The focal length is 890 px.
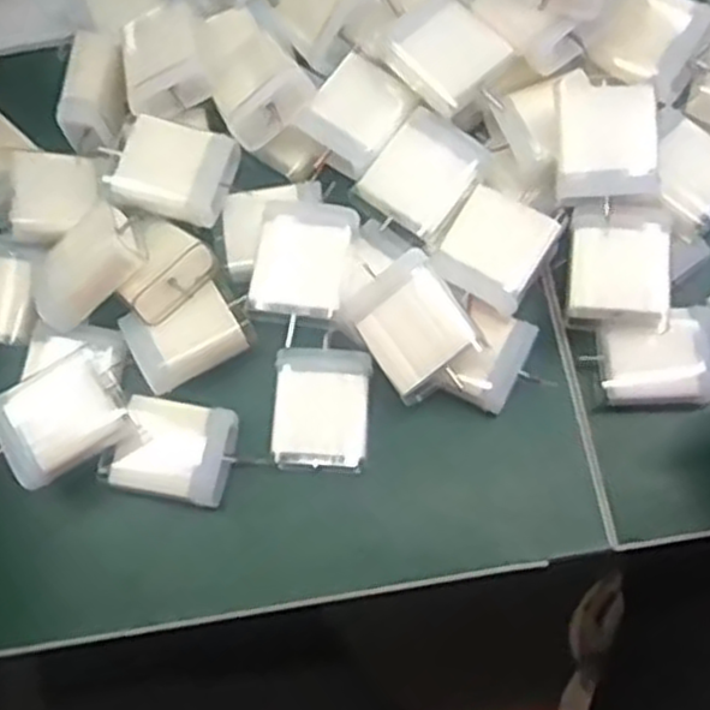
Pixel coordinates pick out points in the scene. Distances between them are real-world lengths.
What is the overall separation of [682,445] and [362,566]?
154 millimetres

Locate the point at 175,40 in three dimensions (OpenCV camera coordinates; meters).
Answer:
(-0.083, -0.145, 0.414)

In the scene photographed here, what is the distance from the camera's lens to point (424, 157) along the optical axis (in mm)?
391

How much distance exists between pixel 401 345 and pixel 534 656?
745mm

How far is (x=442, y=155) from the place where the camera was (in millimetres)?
390

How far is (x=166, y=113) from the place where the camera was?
408mm

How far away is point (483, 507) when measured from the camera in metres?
0.38

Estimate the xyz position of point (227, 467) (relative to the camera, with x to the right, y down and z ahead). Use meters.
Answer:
(-0.054, 0.048, 0.380)

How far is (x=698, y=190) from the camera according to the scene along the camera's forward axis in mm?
390

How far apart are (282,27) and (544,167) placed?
0.15 meters

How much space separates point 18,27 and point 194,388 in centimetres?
22.8

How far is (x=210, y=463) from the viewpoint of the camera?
377 millimetres

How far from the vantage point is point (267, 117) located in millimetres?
396

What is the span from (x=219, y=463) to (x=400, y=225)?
0.13 m

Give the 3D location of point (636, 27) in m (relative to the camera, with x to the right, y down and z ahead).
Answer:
(0.124, -0.144, 0.396)

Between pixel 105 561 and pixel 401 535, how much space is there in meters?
0.13

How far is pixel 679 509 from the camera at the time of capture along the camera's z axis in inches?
15.33

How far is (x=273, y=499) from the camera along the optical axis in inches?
15.26
